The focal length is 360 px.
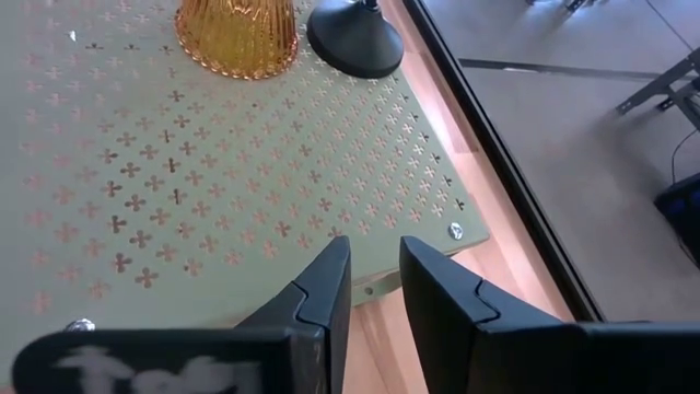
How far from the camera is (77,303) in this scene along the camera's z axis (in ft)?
0.403

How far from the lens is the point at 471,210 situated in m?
0.208

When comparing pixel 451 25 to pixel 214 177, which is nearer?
pixel 214 177

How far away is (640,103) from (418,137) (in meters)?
3.041

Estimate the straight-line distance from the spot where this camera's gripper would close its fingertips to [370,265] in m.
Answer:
0.062

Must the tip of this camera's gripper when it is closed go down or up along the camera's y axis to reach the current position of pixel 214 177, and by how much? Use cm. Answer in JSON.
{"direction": "up", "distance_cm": 2.7}

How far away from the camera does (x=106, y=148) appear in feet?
0.498

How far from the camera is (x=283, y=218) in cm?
16.5

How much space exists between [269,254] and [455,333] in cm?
10.3

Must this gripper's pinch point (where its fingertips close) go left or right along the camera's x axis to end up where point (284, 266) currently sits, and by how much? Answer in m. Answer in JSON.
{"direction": "left", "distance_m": 0.038}

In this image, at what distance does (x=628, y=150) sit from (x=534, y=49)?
91.9 centimetres

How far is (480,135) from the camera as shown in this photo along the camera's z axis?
1.509 ft

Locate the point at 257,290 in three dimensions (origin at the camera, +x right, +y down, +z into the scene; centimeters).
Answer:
(-3.7, 3.9, 14.6)

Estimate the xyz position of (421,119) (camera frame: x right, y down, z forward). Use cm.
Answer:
(4.7, -4.9, 23.1)

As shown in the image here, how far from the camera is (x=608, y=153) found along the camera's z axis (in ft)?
7.144

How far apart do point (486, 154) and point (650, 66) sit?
370.8cm

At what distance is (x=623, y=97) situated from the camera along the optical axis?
2613 mm

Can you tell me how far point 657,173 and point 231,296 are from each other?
2.931 meters

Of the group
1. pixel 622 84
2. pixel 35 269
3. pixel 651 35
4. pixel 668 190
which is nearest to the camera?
pixel 35 269

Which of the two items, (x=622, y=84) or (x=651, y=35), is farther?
(x=651, y=35)

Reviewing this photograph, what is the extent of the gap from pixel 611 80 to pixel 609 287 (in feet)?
6.085

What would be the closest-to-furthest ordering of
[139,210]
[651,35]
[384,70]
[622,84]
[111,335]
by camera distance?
1. [111,335]
2. [139,210]
3. [384,70]
4. [622,84]
5. [651,35]

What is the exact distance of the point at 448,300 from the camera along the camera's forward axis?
0.070m

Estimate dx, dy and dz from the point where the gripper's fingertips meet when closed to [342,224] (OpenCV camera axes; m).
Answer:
(-0.014, -0.005, 0.065)

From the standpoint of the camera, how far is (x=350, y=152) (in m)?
0.198

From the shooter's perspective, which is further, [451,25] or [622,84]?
[622,84]

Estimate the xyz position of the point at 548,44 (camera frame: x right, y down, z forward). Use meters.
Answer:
(1.478, -1.126, 2.618)
